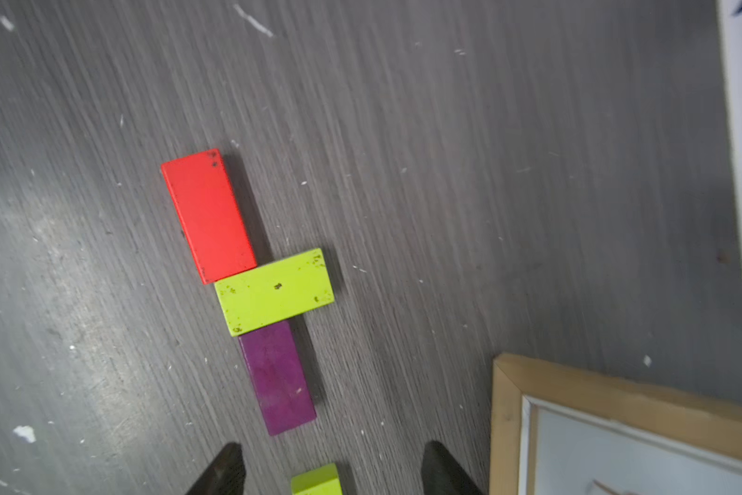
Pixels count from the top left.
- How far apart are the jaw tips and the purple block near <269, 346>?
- 9.1 centimeters
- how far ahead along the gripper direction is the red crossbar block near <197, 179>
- 10.3 centimeters
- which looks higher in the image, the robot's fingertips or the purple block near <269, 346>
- the purple block near <269, 346>
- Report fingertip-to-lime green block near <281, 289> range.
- 9.6 centimeters
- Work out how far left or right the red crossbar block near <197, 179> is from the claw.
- 7.4 centimeters left
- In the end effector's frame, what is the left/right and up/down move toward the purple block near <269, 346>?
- 4.0 centimeters left, 2.3 centimeters down
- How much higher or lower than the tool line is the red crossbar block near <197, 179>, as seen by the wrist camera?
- 5.7 centimeters up
